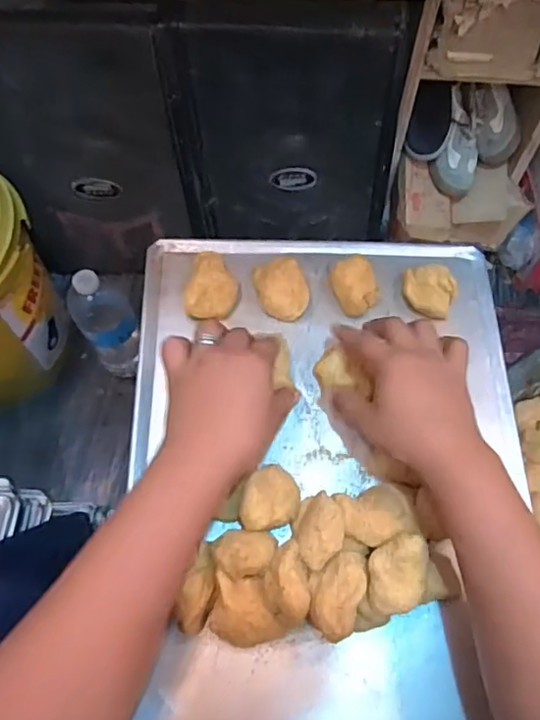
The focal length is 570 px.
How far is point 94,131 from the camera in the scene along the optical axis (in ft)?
2.59

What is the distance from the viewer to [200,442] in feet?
1.23

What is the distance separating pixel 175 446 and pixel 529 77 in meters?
0.71

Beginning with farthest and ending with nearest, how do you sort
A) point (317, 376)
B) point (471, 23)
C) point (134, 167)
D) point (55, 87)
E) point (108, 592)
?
point (134, 167) → point (55, 87) → point (471, 23) → point (317, 376) → point (108, 592)

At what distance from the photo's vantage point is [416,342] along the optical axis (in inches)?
16.89

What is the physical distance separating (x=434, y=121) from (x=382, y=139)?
0.459ft

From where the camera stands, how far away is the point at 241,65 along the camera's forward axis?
0.71m

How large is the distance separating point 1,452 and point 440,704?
75.5cm

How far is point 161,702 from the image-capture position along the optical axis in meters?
0.41

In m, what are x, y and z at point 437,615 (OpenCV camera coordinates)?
(0.129, 0.195, 0.424)

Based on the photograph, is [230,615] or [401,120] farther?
[401,120]

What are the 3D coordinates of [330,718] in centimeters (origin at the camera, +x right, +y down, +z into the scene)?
(4.4, 25.0, 39.7)

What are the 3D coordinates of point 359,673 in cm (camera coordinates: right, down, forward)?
(6.7, 22.8, 41.1)

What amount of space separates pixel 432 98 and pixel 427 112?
2.0cm

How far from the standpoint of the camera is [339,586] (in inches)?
15.15

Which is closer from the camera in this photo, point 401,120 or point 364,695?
point 364,695

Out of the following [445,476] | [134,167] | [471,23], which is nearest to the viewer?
[445,476]

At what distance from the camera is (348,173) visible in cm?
83.4

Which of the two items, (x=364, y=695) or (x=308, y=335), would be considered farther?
(x=308, y=335)

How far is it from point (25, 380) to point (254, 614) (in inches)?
26.44

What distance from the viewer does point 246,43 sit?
2.253ft

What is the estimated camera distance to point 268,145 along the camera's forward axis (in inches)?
31.77

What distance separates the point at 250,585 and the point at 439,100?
0.75 m
